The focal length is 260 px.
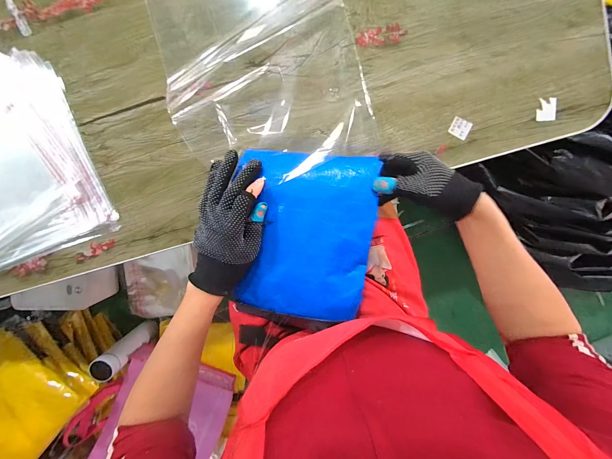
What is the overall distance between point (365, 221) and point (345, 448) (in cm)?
22.1

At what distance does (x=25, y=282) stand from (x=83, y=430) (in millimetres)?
503

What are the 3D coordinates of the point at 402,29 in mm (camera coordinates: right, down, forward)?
(141, -293, 384)

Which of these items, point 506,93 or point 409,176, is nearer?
point 409,176

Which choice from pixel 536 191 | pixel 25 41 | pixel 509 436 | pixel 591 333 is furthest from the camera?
pixel 591 333

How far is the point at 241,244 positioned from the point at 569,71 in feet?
1.797

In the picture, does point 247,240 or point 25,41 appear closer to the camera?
point 247,240

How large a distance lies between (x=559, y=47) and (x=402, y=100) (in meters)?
0.246

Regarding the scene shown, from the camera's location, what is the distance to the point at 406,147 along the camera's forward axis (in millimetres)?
404

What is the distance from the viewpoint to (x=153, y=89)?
15.29 inches

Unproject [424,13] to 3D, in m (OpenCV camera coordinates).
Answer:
(0.173, -0.315, 0.381)

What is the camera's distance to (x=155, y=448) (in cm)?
27.7

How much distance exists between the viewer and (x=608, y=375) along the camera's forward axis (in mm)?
253

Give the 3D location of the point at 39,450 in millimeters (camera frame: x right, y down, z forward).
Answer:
(-598, 495, 586)

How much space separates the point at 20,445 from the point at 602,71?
1.296 m

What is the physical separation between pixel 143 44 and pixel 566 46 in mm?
628

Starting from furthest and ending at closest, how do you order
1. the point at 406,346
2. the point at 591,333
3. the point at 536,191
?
1. the point at 591,333
2. the point at 536,191
3. the point at 406,346

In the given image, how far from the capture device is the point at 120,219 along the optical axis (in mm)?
406

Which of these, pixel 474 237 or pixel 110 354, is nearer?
pixel 474 237

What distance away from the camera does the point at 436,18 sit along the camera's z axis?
38.3cm

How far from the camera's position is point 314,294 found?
0.349 metres

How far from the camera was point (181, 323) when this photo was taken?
32.7cm

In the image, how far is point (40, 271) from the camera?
41.2cm
